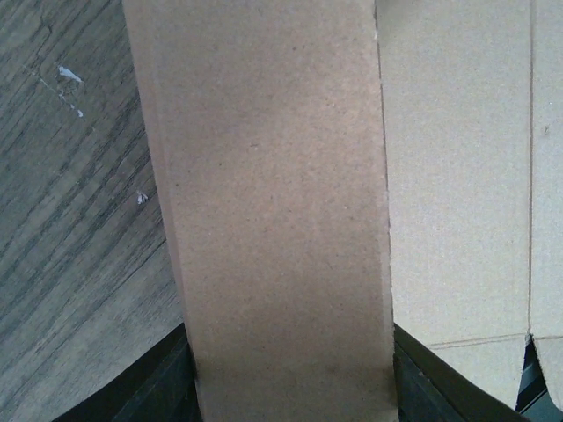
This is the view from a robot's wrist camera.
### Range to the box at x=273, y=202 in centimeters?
6.9

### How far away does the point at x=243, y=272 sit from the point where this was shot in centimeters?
7.1

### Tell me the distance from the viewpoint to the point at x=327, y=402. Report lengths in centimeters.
7.4

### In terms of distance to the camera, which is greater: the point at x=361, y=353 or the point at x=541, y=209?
point at x=541, y=209

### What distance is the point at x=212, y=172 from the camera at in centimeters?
6.9

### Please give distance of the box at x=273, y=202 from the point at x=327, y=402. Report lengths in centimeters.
4.5

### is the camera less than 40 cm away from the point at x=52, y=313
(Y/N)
Y.

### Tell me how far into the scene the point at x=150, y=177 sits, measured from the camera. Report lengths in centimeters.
16.4

